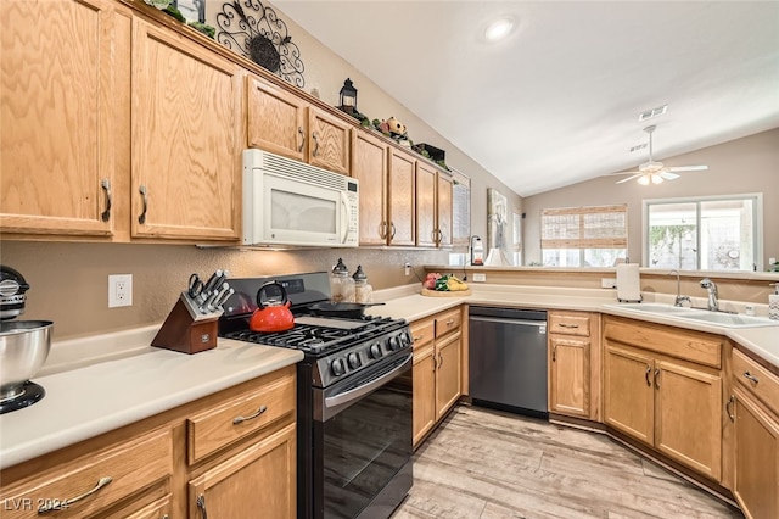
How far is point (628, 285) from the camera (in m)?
2.87
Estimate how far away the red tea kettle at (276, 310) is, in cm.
170.1
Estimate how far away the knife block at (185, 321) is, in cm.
144.7
